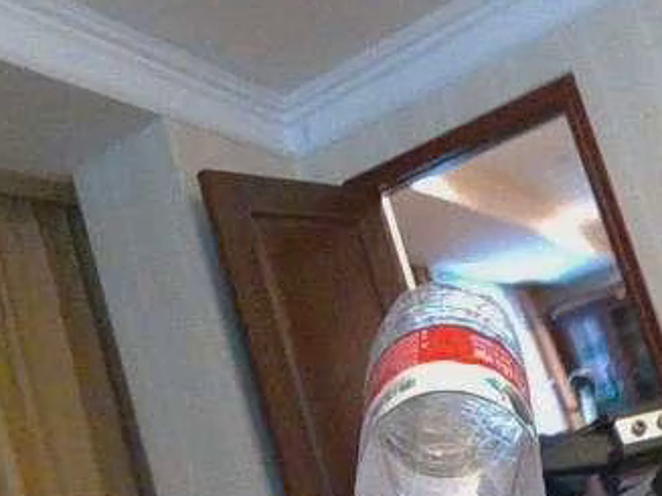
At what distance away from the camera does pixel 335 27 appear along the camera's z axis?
282.4 cm

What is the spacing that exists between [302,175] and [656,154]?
4.385 ft

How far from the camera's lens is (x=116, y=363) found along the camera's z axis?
10.226ft

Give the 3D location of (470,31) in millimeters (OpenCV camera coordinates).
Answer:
(492, -749, 2841)

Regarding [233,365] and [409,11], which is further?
[409,11]

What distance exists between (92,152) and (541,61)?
1.50 meters

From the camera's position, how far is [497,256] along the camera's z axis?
2851 millimetres

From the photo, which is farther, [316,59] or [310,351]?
[316,59]

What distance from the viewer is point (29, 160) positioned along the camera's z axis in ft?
8.80

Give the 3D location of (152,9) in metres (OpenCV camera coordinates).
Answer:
(-0.513, -0.692, 2.499)

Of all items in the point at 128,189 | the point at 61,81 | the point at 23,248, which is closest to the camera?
the point at 61,81

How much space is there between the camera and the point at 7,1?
2.21m

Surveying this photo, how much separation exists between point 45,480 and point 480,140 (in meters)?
1.87

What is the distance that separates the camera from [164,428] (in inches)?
98.30

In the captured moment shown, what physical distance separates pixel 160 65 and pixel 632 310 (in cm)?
169.4

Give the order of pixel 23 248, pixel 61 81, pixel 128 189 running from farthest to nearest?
1. pixel 23 248
2. pixel 128 189
3. pixel 61 81

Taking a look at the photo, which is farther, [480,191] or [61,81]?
[480,191]

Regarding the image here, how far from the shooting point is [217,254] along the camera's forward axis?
239.4 cm

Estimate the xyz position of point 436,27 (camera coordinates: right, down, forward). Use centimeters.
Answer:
(37.6, -76.9, 288.0)

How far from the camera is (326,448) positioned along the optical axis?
7.664 feet

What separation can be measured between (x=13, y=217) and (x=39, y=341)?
473mm

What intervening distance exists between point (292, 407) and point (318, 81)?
4.452ft

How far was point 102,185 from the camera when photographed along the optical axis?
271.5 centimetres
